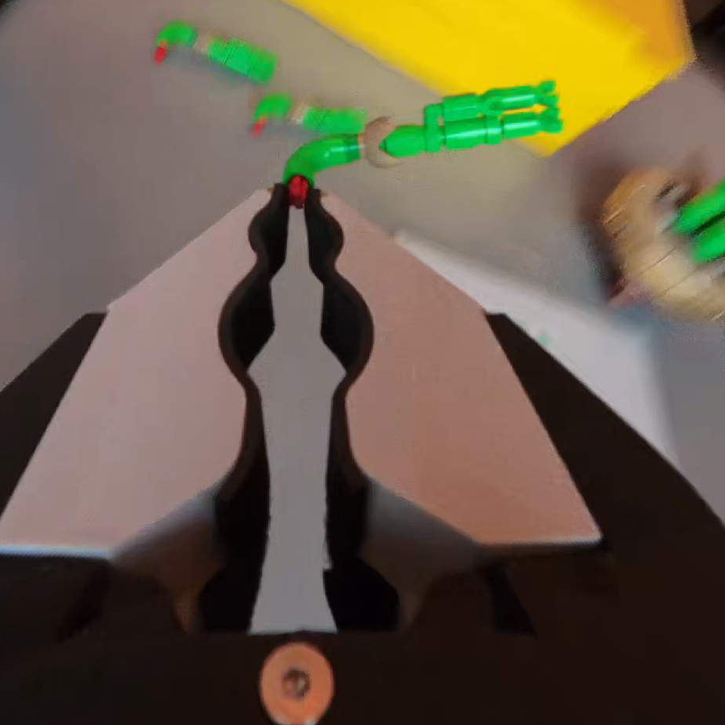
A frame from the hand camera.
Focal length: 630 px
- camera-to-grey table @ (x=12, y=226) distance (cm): 23.5
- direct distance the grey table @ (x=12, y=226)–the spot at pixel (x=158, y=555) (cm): 21.9
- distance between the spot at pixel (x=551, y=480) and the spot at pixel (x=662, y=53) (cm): 41.2
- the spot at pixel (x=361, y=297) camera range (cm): 9.9
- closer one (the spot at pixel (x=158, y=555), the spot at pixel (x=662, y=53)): spot at pixel (x=158, y=555)
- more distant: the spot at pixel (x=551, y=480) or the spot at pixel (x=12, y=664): spot at pixel (x=551, y=480)
